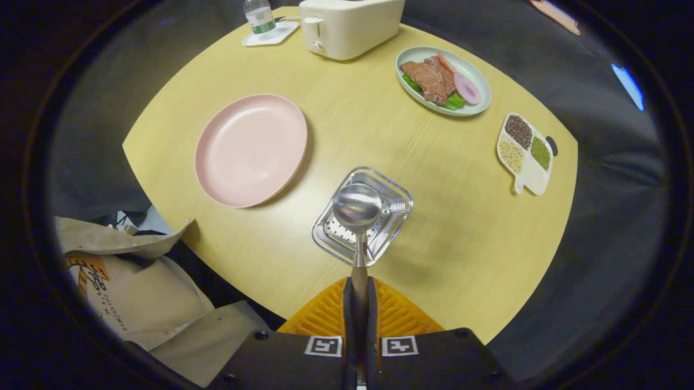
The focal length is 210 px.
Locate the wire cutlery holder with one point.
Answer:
(391, 215)

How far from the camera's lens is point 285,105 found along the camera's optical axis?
1.007ft

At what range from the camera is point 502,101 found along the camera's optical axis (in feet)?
1.052

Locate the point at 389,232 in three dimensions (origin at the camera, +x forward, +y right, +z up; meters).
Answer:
(0.298, 0.062, -0.063)

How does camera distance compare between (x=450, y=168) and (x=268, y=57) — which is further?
(x=268, y=57)

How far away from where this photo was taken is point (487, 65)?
335 mm

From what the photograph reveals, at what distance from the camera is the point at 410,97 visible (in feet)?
1.075

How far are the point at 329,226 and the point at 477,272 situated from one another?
10.66 inches

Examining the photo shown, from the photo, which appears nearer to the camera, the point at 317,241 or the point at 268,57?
the point at 317,241

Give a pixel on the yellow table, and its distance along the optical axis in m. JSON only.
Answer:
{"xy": [397, 151], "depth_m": 0.318}

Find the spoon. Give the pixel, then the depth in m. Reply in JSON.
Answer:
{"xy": [357, 209], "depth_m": 0.173}

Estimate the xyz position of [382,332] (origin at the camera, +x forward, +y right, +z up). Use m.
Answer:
(0.074, 0.015, -0.071)

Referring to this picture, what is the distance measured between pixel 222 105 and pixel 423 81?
39.3 cm

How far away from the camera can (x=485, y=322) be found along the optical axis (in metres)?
0.274

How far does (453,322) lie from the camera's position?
0.281 m

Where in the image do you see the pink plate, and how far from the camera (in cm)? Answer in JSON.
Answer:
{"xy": [250, 149], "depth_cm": 32.0}

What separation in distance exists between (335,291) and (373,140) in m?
0.269

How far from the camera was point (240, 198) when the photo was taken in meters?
0.304

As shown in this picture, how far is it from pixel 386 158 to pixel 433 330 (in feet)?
0.929

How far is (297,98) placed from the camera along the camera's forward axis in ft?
1.101
